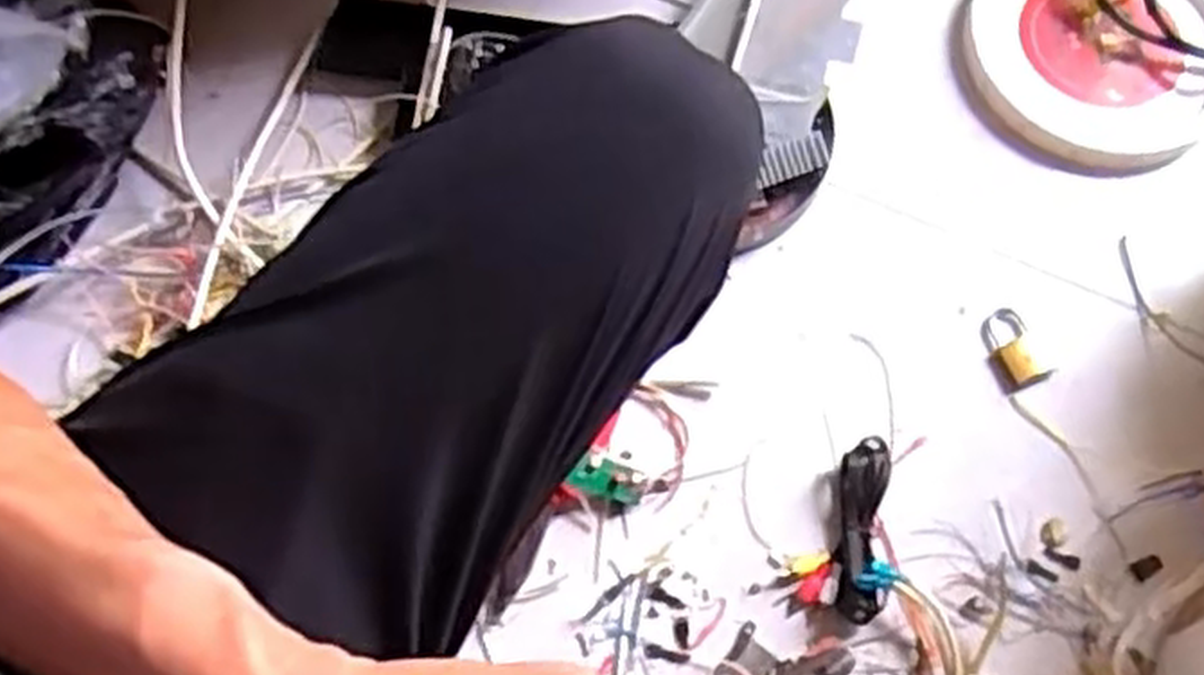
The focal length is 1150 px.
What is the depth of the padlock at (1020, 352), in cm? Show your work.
Opposite edges: (989, 315), (1033, 389)
Physical size ≈ 6.5 cm
Size in the image = √((1033 − 989)² + (389 − 315)²) = 86 px
Depth = focal length × physical size / size in the image = 1150 × 6.5 / 86 = 86.9 cm
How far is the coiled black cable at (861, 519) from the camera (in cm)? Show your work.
Opposite edges: (863, 440), (858, 625)
Physical size ≈ 12.8 cm
Size in the image = √((863 − 858)² + (625 − 440)²) = 185 px
Depth = focal length × physical size / size in the image = 1150 × 12.8 / 185 = 79.6 cm
